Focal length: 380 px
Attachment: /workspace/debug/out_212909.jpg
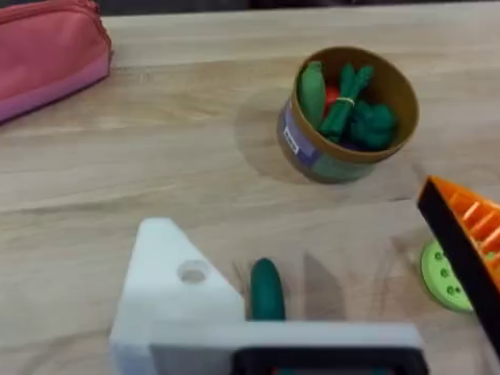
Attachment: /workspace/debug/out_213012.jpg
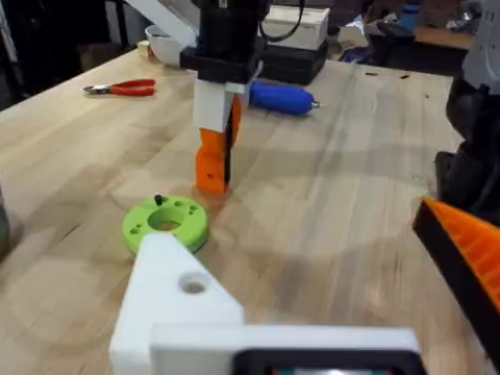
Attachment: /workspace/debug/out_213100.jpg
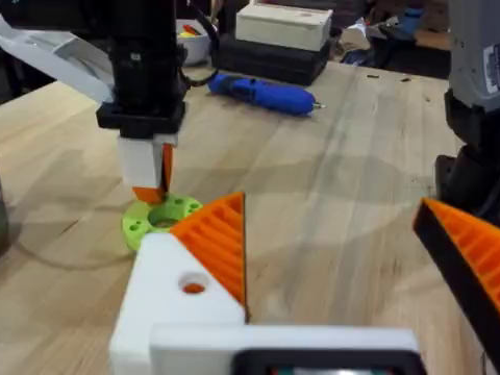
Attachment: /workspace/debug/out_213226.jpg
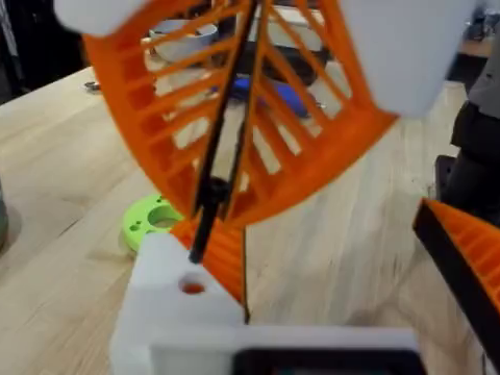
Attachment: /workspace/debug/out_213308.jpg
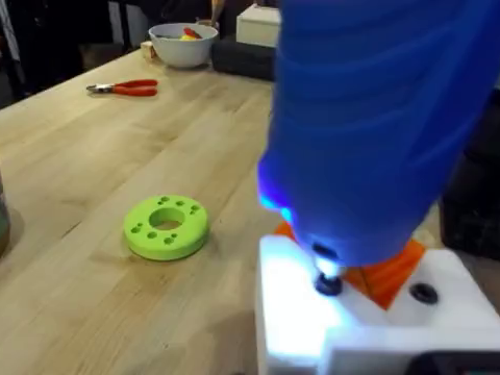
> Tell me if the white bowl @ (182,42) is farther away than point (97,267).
yes
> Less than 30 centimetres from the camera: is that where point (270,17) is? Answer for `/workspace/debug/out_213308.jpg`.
no
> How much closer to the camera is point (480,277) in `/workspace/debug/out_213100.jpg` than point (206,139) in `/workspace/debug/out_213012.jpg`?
26.8 centimetres
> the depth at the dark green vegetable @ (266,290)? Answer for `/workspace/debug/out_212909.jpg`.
39.6 centimetres
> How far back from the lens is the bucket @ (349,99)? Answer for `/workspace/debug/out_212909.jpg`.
47.0 centimetres
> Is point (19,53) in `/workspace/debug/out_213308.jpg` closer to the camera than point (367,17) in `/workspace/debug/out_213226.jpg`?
no
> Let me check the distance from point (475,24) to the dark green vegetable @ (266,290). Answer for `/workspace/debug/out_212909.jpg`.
66.7 centimetres
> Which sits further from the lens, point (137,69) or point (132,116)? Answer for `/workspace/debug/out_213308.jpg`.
point (137,69)
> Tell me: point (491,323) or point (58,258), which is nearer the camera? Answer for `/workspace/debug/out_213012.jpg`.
point (491,323)
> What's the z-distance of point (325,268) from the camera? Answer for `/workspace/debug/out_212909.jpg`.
44.8 centimetres
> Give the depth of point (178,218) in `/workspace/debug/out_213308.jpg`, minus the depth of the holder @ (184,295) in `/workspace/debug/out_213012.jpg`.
28.7 centimetres
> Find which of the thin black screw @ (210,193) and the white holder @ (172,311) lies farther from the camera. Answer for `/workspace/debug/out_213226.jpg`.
the thin black screw
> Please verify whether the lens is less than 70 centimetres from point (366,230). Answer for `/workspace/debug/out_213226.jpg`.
yes
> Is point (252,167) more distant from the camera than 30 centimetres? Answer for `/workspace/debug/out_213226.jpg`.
no
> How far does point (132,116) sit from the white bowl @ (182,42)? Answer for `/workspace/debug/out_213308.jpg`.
24.1 centimetres
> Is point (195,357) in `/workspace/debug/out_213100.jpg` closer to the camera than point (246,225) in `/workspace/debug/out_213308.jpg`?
yes
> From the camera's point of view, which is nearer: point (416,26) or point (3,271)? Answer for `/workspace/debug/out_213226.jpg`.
point (416,26)
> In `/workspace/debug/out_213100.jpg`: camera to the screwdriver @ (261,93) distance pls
67.0 centimetres
